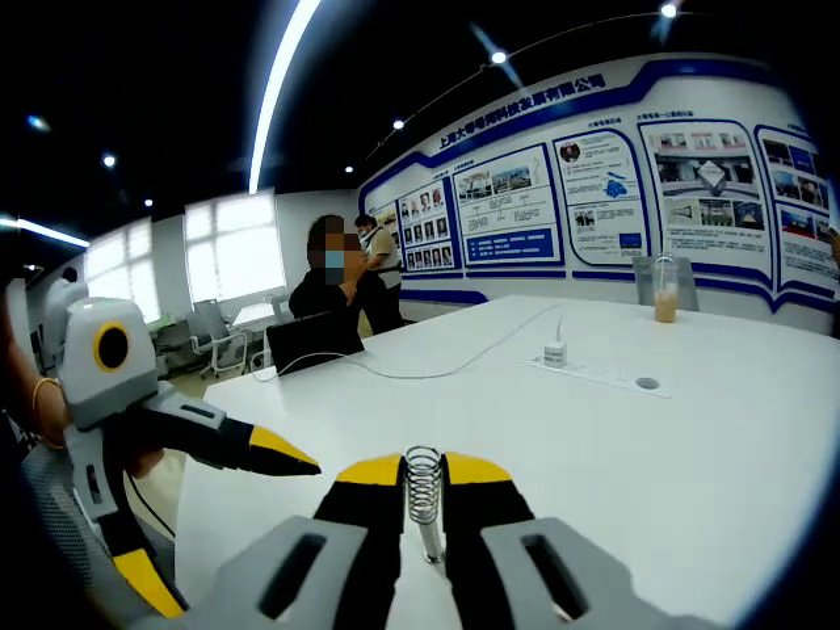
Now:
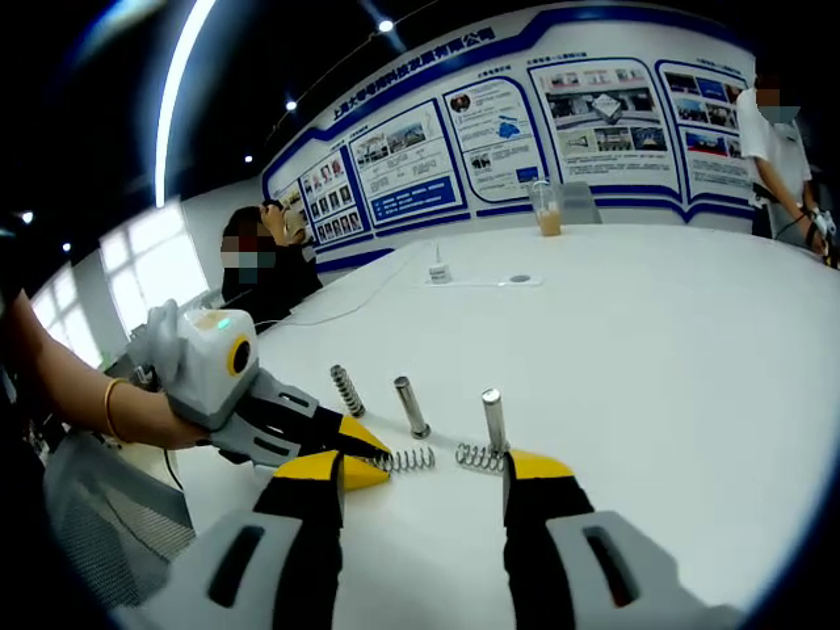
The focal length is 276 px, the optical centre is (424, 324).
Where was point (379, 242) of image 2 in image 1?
[469, 283]
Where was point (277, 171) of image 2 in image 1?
[376, 188]
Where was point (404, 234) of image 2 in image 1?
[495, 280]
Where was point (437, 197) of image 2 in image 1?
[535, 249]
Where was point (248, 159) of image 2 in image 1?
[348, 170]
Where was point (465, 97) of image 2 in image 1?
[575, 147]
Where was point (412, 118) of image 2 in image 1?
[520, 161]
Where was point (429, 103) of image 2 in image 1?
[539, 147]
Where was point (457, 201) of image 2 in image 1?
[555, 257]
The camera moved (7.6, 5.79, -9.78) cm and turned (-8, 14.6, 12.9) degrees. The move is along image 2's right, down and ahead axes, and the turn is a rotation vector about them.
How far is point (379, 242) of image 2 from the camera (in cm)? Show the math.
Match in image 1: (469, 283)
Lens distortion: small
With the camera's turn undone = (469, 283) rotated by (8, -14.6, -12.9) degrees = (384, 242)
Disparity in x = 384 - 379 = 5 px, too small to triangulate
Depth: about 305.4 cm
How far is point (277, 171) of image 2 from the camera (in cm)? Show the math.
Match in image 1: (376, 188)
Lens distortion: too large to triangulate
Depth: about 340.6 cm
